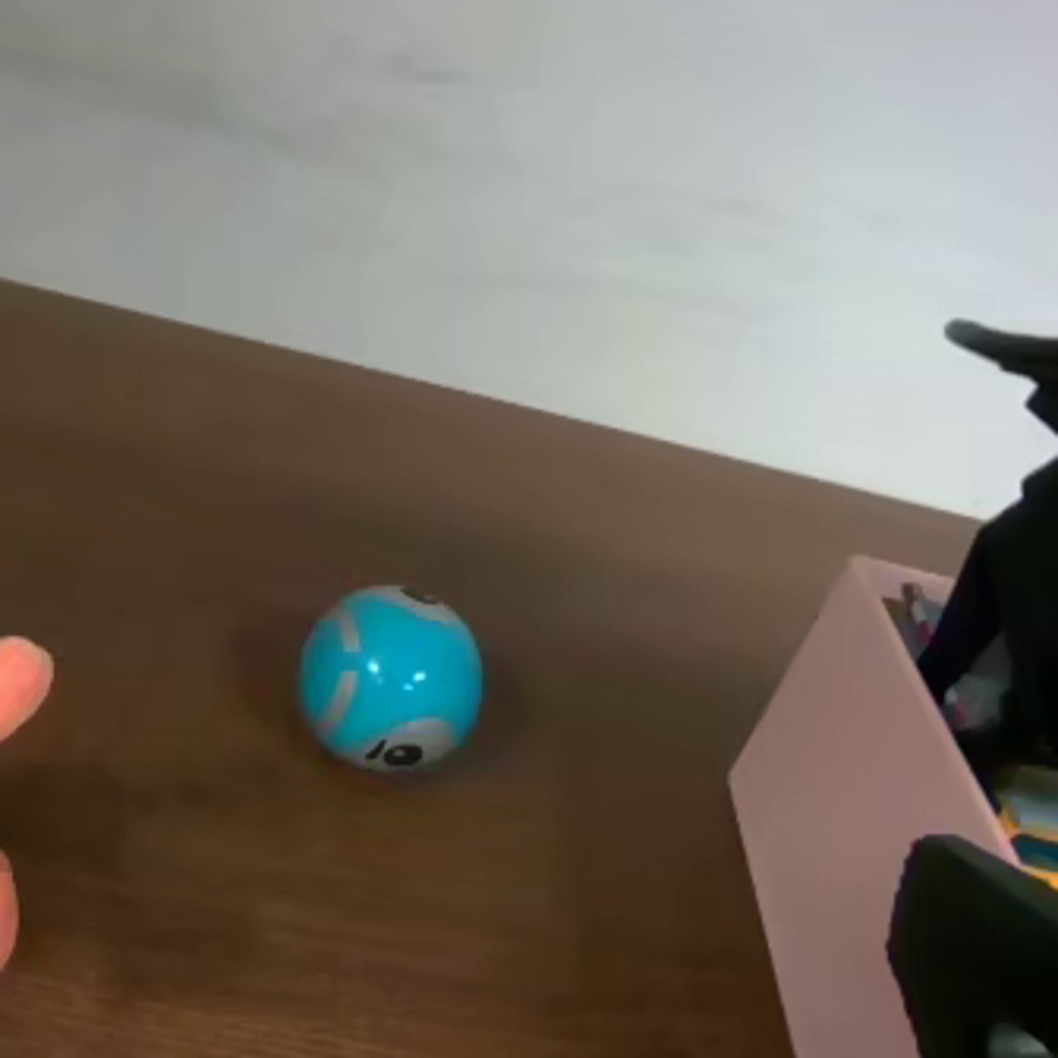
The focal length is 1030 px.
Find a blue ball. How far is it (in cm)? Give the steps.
Pixel: (392, 684)
Opposite edges: (390, 587), (390, 769)
Apparent size = 769 - 587 = 182 px
Actual size ≈ 5.7 cm
Distance = focal length × actual size / apparent size = 1030 × 5.7 / 182 = 32.3 cm
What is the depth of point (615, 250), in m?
0.577
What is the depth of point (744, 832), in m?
0.356
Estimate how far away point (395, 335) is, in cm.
60.9
